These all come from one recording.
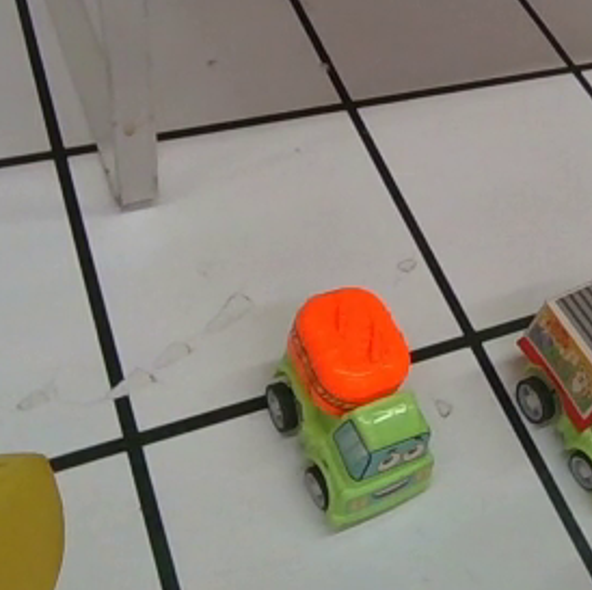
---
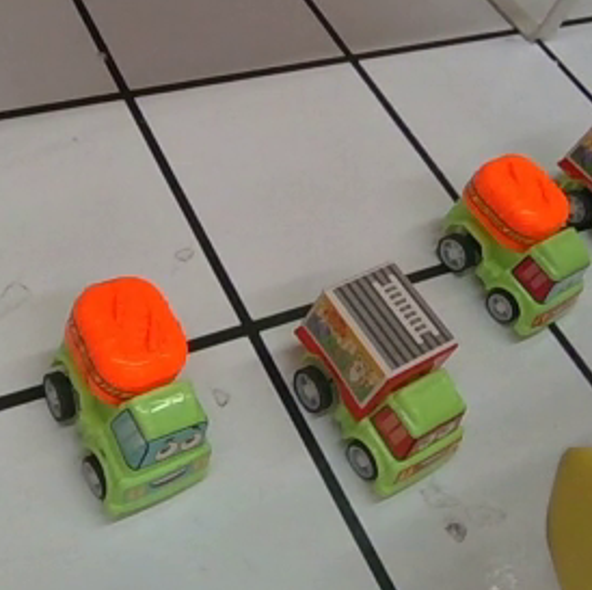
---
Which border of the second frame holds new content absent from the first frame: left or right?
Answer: Right
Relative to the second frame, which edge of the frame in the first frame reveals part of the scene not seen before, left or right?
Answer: Left
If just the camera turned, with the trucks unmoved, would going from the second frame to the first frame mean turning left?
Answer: Yes
